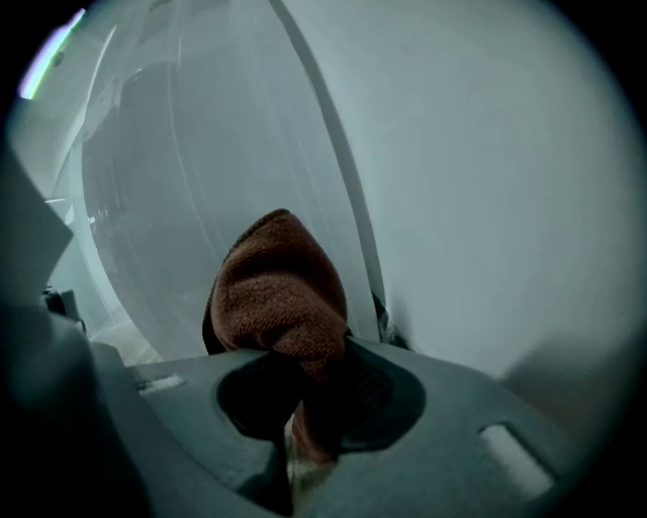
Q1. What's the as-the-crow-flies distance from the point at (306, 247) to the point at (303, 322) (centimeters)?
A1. about 4.3 cm

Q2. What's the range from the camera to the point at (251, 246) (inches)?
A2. about 3.2 in

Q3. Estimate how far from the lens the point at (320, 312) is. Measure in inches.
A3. about 3.1 in

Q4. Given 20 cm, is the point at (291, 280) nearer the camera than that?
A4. yes

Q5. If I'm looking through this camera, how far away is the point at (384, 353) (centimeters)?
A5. about 6.7 cm

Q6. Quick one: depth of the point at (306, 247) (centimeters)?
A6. about 9.2 cm

